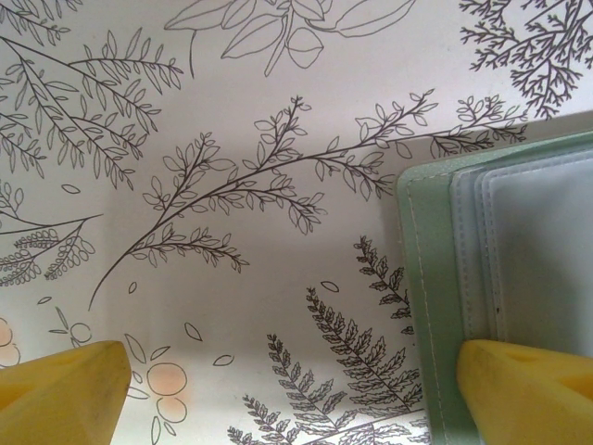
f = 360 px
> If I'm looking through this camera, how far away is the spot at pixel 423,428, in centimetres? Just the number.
10.1
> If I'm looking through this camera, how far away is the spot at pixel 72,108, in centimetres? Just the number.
10.1
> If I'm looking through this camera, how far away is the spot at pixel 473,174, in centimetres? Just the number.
8.2
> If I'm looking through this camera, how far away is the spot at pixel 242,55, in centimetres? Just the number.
9.4
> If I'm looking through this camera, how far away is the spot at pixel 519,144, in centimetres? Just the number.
8.8
